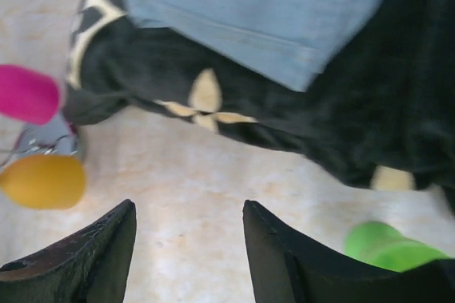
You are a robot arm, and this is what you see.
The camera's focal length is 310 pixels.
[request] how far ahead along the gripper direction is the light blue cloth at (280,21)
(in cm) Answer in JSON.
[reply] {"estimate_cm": 16}
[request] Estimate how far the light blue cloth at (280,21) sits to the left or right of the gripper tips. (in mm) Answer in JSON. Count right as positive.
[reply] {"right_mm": 67}
